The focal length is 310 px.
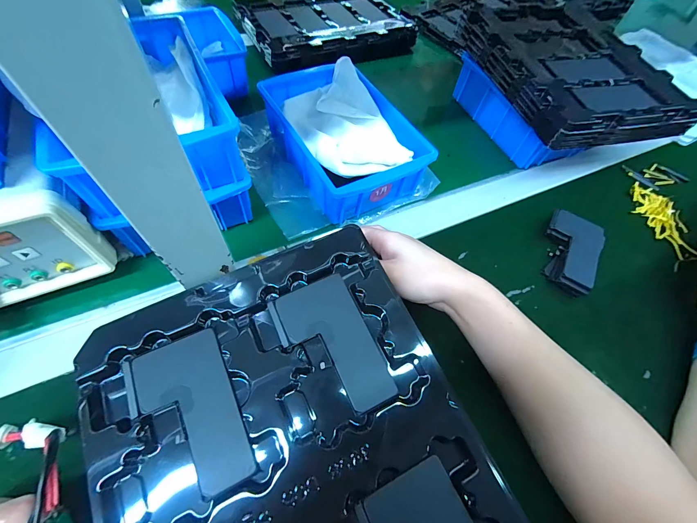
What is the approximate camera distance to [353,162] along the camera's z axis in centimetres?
35.3

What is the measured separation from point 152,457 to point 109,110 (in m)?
0.190

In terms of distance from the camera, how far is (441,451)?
0.200 metres

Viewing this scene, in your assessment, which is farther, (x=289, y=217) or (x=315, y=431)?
(x=289, y=217)

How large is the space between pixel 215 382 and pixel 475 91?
506 mm

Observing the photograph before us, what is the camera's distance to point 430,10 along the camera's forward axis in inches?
24.67

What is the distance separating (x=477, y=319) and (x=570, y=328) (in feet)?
0.467

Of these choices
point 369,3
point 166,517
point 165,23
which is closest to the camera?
point 166,517

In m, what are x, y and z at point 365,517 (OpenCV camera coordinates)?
(0.010, 0.148, 0.180)

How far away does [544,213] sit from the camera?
0.398 meters

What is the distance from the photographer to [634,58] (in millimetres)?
433

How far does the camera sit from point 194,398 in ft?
0.649

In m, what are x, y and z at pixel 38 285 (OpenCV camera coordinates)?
(-0.267, 0.021, 0.269)

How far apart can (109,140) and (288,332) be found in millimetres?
148

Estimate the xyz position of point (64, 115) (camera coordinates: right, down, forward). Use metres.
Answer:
(-0.109, -0.056, 0.120)

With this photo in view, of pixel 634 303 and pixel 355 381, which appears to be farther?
pixel 634 303

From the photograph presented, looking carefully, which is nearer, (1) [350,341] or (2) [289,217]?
(1) [350,341]

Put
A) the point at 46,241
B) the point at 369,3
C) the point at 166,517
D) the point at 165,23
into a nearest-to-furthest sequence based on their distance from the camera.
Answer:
the point at 166,517, the point at 46,241, the point at 165,23, the point at 369,3

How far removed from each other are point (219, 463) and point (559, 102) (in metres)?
0.481

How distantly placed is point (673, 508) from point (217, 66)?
0.577 metres

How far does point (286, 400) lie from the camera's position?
0.668ft

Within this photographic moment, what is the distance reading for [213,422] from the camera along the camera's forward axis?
19.5cm

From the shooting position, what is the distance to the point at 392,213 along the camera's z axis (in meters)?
0.382
